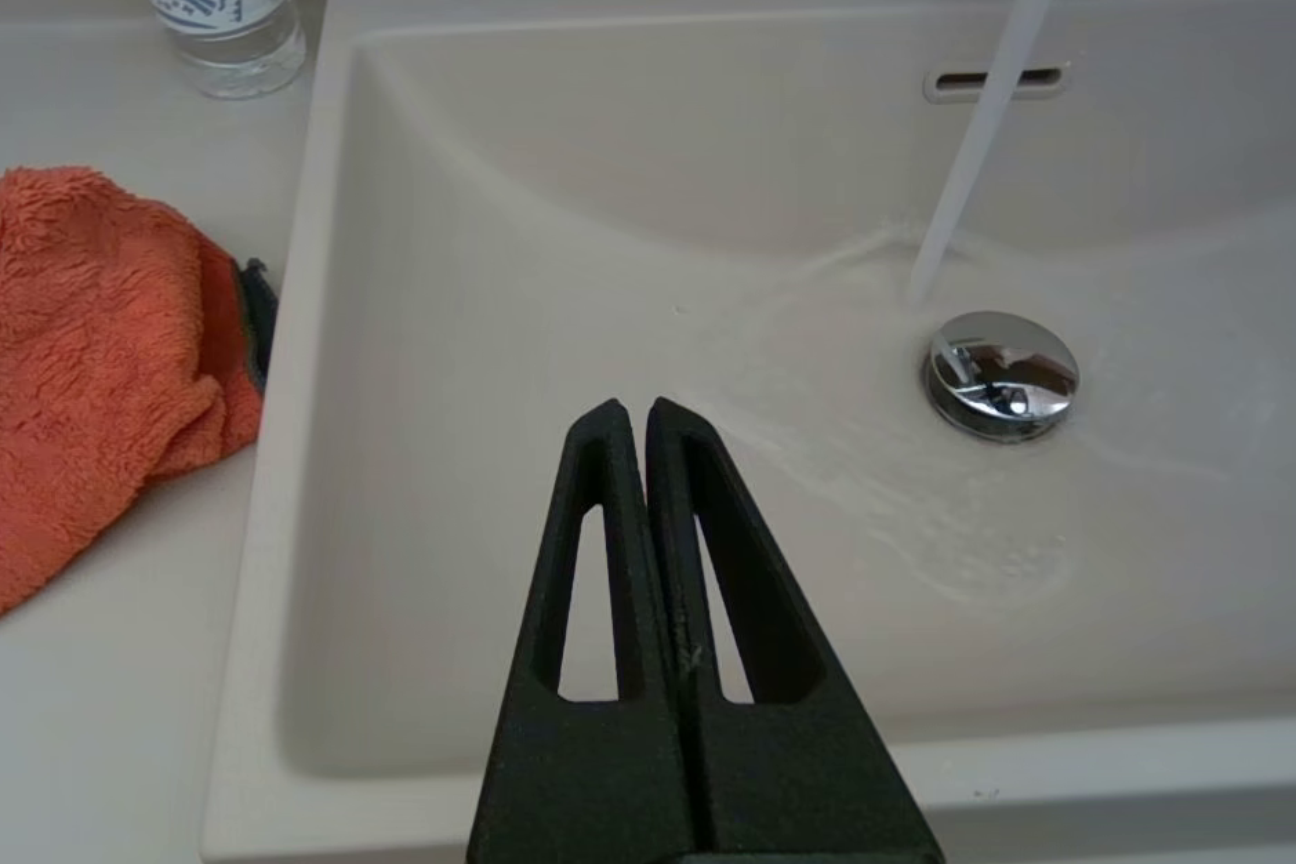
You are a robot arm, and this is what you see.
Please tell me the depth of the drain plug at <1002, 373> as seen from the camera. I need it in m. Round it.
around 0.42 m

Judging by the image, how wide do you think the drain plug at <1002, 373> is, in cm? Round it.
around 7 cm

